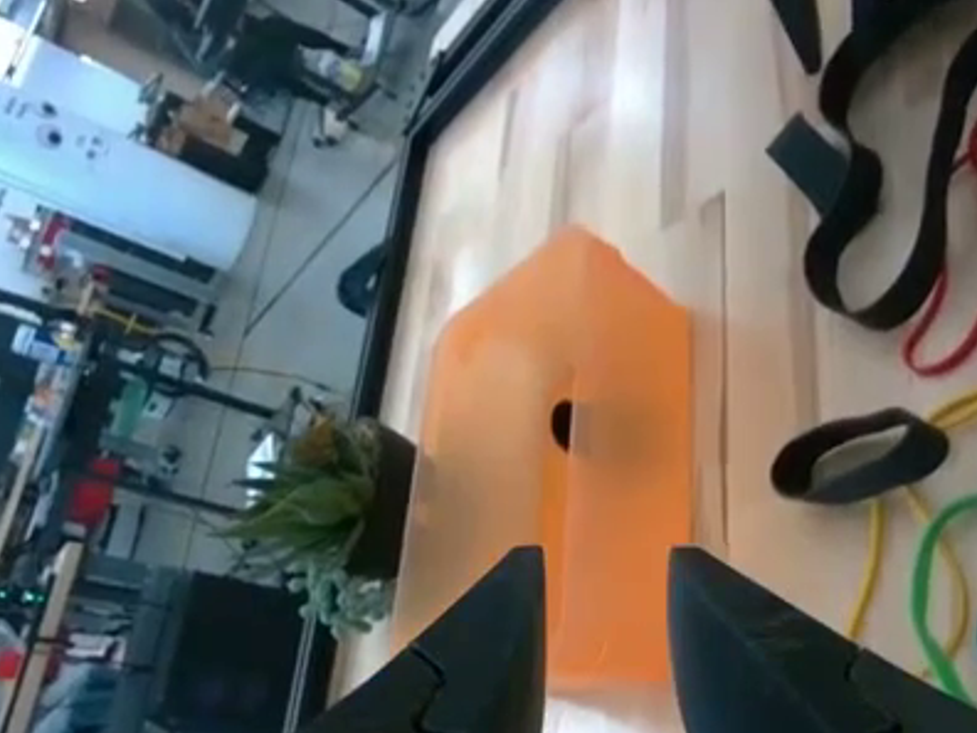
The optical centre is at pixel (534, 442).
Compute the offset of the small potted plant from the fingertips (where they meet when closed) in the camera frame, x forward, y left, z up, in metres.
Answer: (0.321, 0.128, -0.028)
